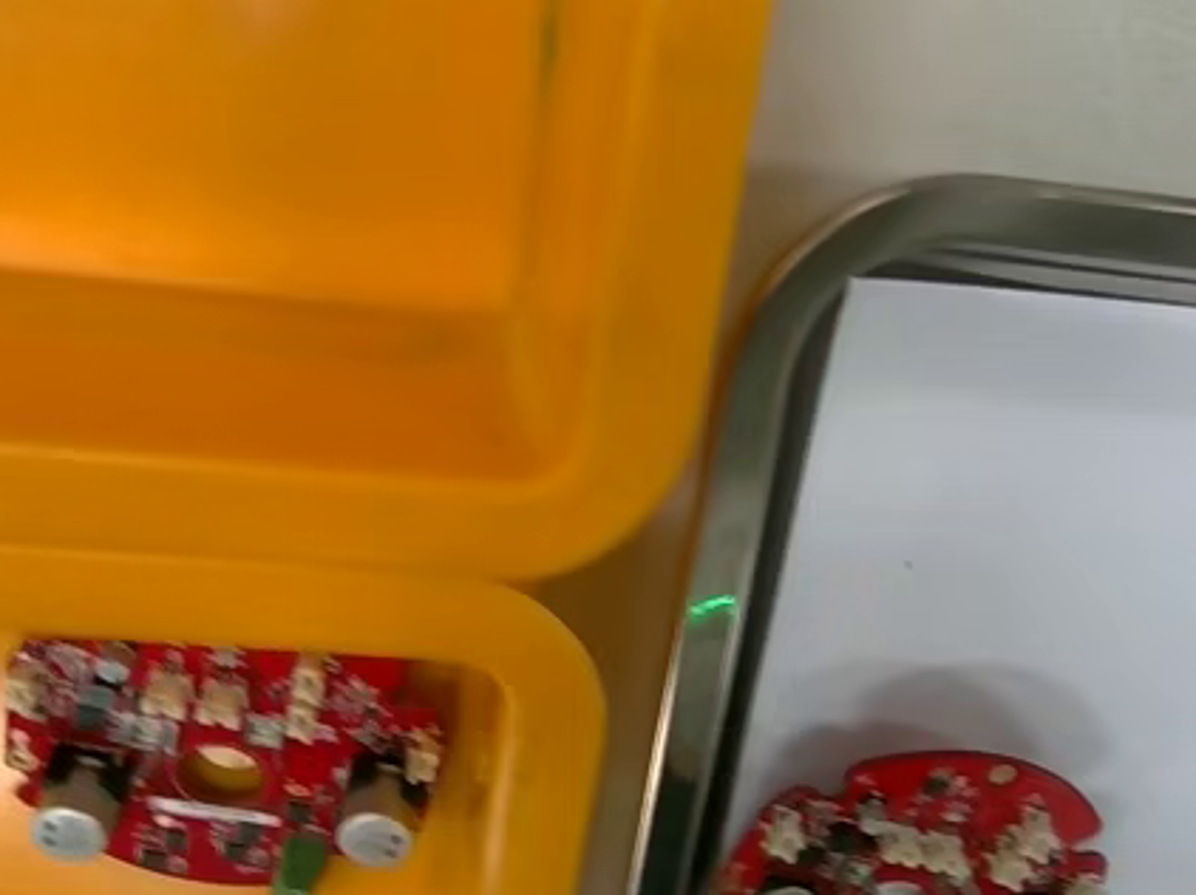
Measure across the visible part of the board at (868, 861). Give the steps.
Actual size ≈ 9.3 cm
Edges: (729, 851), (1105, 879)
Size in pixels = sqrt((1105 - 729)^2 + (879 - 851)^2) = 377 px
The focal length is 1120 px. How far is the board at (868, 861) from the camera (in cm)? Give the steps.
Depth = focal length * actual size / size in pixels = 1120 * 9.3 / 377 = 27.6 cm
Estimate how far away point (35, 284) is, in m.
0.202
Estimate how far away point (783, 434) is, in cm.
22.5
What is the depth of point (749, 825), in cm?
26.5
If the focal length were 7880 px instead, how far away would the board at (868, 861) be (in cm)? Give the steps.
Depth = focal length * actual size / size in pixels = 7880 * 9.3 / 377 = 194.4 cm
